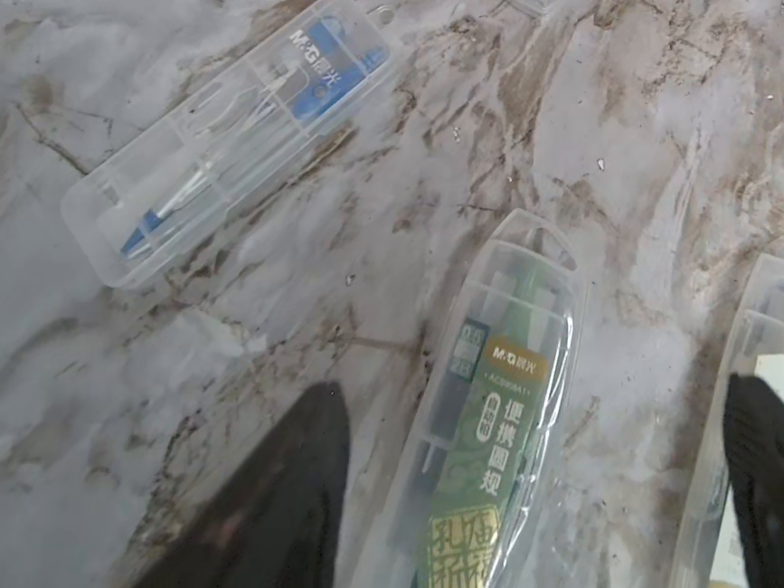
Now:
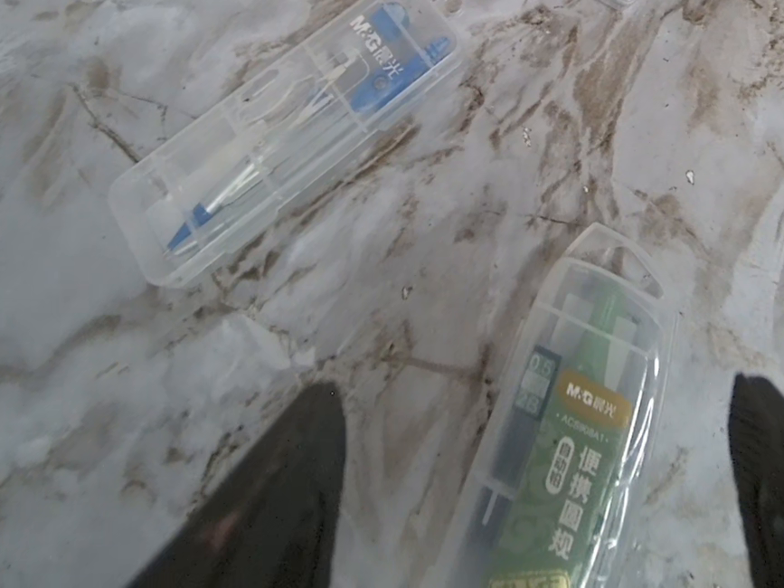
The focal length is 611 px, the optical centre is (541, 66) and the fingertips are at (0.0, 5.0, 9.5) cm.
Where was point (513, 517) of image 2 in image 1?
[448, 465]
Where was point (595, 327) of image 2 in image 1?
[519, 299]
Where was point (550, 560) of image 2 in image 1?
[481, 497]
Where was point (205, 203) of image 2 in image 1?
[156, 209]
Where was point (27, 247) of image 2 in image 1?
out of view
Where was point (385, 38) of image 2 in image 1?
[323, 50]
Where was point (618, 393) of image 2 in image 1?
[539, 353]
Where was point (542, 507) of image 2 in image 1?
[473, 453]
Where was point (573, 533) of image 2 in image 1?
[501, 472]
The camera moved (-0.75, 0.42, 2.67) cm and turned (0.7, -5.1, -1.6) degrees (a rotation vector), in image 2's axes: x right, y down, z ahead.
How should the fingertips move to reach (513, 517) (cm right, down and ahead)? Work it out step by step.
Same point in image 1: (448, 465)
Lens distortion: small
Without the rotation = (448, 465) rotated by (-0.7, 5.1, 1.6) degrees = (491, 470)
Shift in y = 470 - 517 = -47 px
Pixels from centre = 470 - 66 = 404 px
Depth = (focal length * move down - pixels from centre * move ahead) / shift = (611 * 0.42 - 404 * 2.67) / (-47) = (256.62 - 1078.68) / (-47) = -822.06 / (-47) = 17.5 cm
Right of the camera: about -0.8 cm
Down from the camera: about 12.1 cm
Offset = (right, down, depth) - fingertips = (-0.8, 12.1, 17.5) - (0.0, 5.0, 9.5) = (-0.8, 7.1, 8.0) cm
If I closed now, would that point be between the fingertips? no
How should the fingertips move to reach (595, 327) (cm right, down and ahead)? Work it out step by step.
Same point in image 1: (519, 299)
Lens distortion: small
Without the rotation = (519, 299) rotated by (-0.7, 5.1, 1.6) degrees = (567, 308)
Shift in x = 567 - 595 = -28 px
Pixels from centre = 567 - 541 = 26 px
Depth = (focal length * move right - pixels from centre * move ahead) / shift = (611 * (-0.75) - 26 * 2.67) / (-28) = (-458.25 - 69.42) / (-28) = -527.67 / (-28) = 18.8 cm
Right of the camera: about 1.7 cm
Down from the camera: about 7.5 cm
Offset = (right, down, depth) - fingertips = (1.7, 7.5, 18.8) - (0.0, 5.0, 9.5) = (1.7, 2.5, 9.3) cm
If I closed now, would that point be between the fingertips? no
